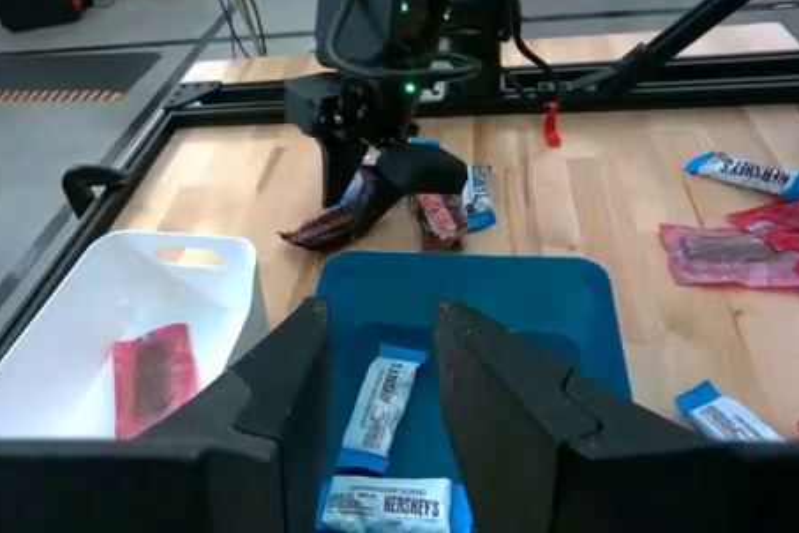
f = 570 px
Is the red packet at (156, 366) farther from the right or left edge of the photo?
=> Right.
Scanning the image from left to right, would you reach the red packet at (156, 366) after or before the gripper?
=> Before.
